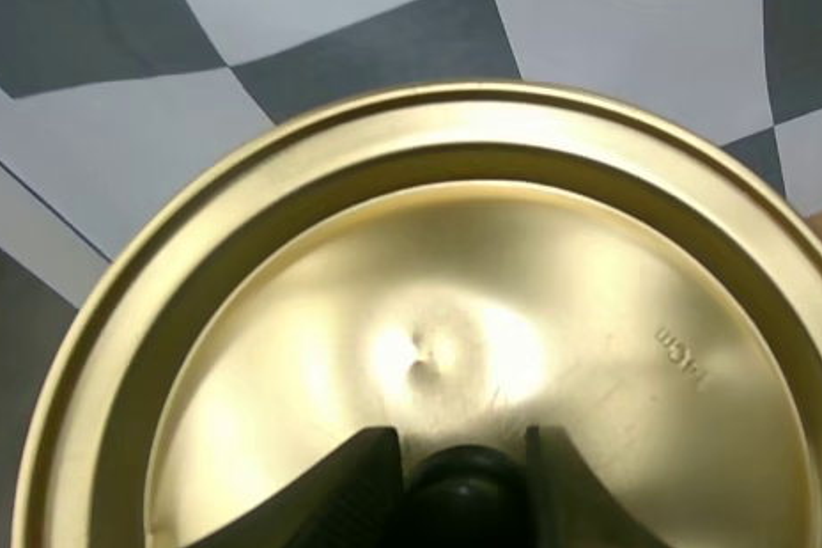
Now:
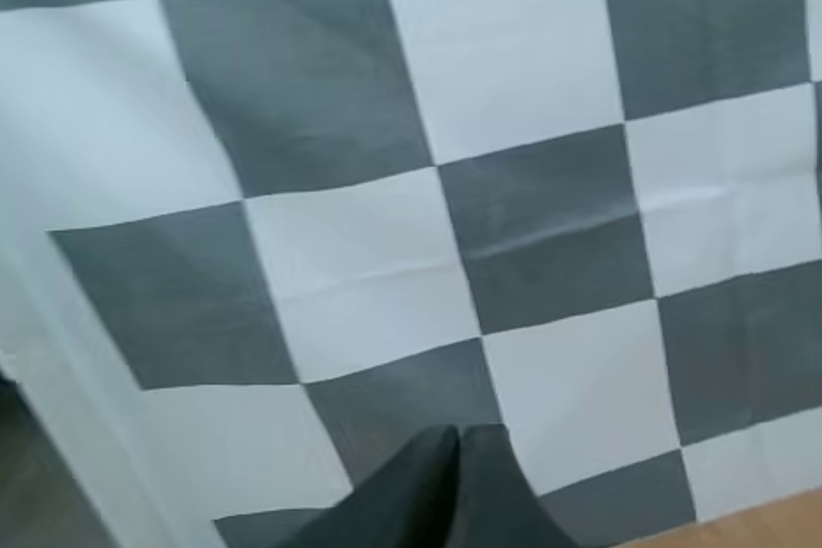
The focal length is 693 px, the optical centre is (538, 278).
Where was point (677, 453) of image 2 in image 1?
[769, 133]
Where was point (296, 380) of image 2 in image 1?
[221, 61]
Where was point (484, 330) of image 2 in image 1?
out of view
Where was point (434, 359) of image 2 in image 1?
[420, 14]
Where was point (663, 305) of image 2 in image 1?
out of view
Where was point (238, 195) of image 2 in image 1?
out of view
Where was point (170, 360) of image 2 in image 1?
[26, 47]
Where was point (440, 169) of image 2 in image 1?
out of view
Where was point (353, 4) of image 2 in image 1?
out of view
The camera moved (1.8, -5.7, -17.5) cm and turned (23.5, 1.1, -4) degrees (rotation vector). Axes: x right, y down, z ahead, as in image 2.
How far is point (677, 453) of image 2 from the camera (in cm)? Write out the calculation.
Match in image 1: (769, 133)
Lens distortion: small
Without the rotation = (769, 133) rotated by (-23.5, -1.1, 4) degrees = (755, 437)
Disparity in x = 755 − 677 = 78 px
Pixels from centre = 755 − 538 = 217 px
Depth = (focal length × move right − pixels from centre × move ahead) ÷ disparity = (693 × 1.8 − 217 × (-17.5)) ÷ 78 = (1247.4 − (-3797.5)) ÷ 78 = 5044.9 ÷ 78 = 64.7 cm
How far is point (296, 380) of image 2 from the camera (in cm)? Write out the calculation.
Match in image 1: (221, 61)
Lens distortion: small
Without the rotation = (221, 61) rotated by (-23.5, -1.1, 4) degrees = (225, 330)
Disparity in x = 225 − 296 = -71 px
Pixels from centre = 225 − 538 = -313 px
Depth = (focal length × move right − pixels from centre × move ahead) ÷ disparity = (693 × 1.8 − (-313) × (-17.5)) ÷ (-71) = (1247.4 − 5477.5) ÷ (-71) = -4230.1 ÷ (-71) = 59.6 cm
